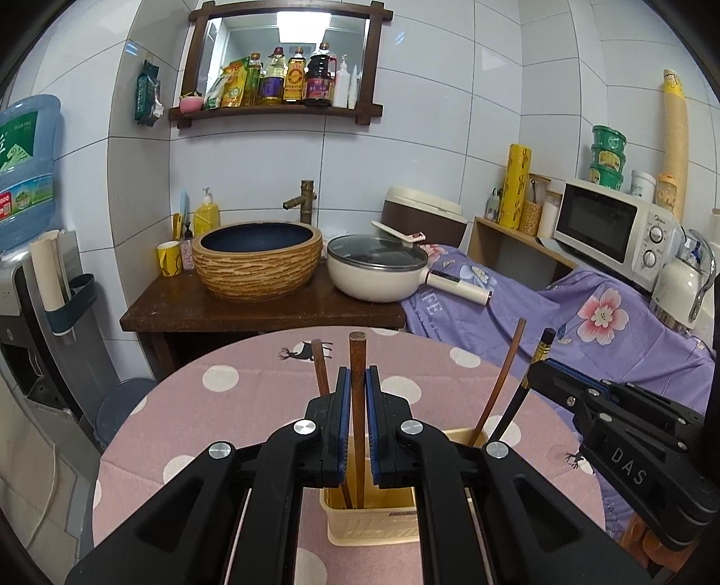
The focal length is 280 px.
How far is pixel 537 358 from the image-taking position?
14.3 cm

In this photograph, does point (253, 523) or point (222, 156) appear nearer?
point (253, 523)

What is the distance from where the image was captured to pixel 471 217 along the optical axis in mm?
1149

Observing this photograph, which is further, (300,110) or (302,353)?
(300,110)

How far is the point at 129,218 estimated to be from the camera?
56.8 cm

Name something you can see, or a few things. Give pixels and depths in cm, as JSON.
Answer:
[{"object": "plain brown wooden chopstick", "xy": [357, 361], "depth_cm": 12.0}, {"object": "cream slotted plastic utensil holder", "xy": [370, 524], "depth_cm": 17.1}, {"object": "pink polka-dot cloth", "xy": [217, 406], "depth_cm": 38.7}]

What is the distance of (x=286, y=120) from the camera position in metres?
0.81

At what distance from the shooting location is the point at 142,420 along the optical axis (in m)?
0.32

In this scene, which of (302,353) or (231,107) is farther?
(231,107)

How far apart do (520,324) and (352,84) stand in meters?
0.95

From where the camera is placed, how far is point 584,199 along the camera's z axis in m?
0.66

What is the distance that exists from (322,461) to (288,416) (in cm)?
36.4

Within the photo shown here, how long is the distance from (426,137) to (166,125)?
39.59 inches

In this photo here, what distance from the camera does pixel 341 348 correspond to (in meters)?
0.56

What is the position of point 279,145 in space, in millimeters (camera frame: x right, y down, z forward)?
(-289, -567, 848)

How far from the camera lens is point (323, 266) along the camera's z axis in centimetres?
94.7

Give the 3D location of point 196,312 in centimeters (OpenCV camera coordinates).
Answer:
(-41.8, 2.5, 62.2)

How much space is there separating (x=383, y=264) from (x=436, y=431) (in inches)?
24.37
